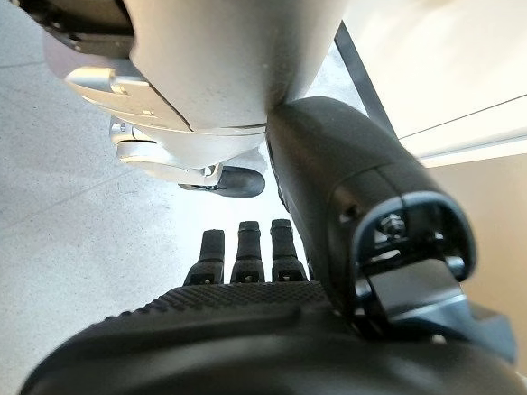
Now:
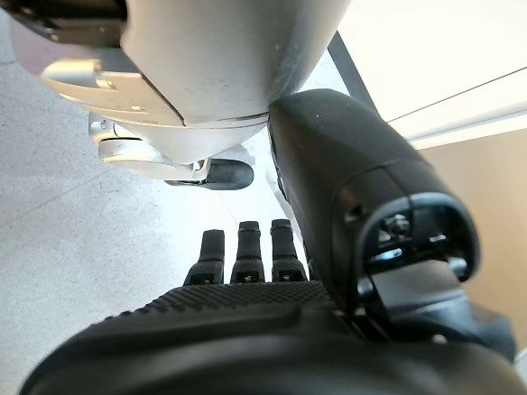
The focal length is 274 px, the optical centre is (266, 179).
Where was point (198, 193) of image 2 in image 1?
[209, 198]
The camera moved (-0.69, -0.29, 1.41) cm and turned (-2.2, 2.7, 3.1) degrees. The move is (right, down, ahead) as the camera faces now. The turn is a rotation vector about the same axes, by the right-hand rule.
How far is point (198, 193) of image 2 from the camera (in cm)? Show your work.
Same point in image 1: (209, 198)
Lens distortion: small
Corrected for the turn = (209, 198) rotated by (2.2, -2.7, -3.1) degrees = (196, 191)
Shift in x = 196 − 198 = -2 px, too small to triangulate
Estimated depth ≈ 76.1 cm
